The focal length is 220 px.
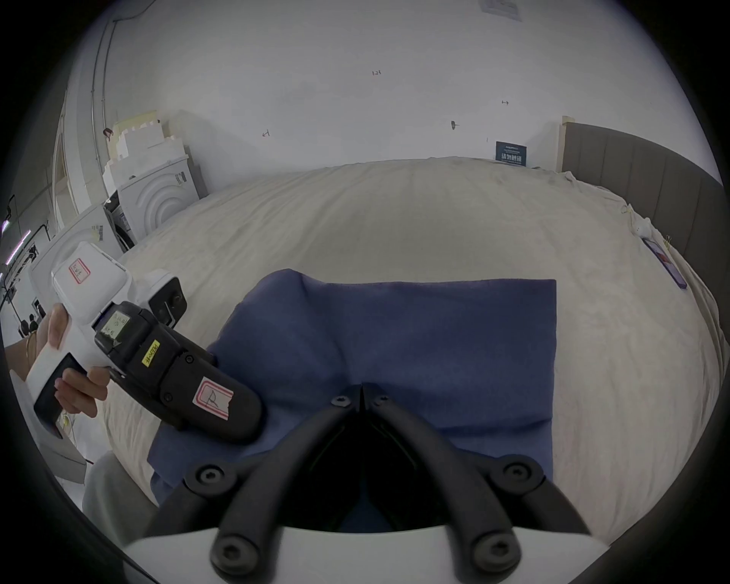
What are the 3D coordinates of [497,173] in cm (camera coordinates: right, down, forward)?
(39.9, -35.9, 51.2)

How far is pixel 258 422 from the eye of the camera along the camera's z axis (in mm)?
106

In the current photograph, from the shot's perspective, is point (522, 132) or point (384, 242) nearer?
point (384, 242)

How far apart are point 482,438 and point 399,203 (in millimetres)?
346

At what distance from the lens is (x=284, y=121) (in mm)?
858

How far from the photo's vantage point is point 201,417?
86 millimetres

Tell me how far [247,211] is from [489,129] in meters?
1.086

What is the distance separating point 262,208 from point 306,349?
1.437 ft

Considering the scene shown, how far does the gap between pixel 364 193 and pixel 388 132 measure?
72.3cm

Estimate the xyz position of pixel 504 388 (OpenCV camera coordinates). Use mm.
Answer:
(76, 53, 95)

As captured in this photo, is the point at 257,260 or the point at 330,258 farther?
the point at 257,260

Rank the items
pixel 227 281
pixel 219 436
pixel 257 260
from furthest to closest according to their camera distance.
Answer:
pixel 257 260, pixel 227 281, pixel 219 436

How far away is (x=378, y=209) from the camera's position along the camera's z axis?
33.1 cm

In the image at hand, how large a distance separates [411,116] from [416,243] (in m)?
0.945

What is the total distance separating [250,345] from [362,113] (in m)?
1.115

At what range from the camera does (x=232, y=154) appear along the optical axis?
3.278 ft

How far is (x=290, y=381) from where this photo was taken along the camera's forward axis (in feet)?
0.404

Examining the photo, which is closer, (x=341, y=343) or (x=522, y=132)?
(x=341, y=343)

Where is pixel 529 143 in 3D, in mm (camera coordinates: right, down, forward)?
(817, -742, 698)

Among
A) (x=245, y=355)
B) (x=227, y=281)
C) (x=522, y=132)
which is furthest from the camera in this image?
(x=522, y=132)

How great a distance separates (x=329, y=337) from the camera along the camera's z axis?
133 millimetres

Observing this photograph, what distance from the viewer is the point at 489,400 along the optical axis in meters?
0.094

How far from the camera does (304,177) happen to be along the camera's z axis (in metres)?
0.721
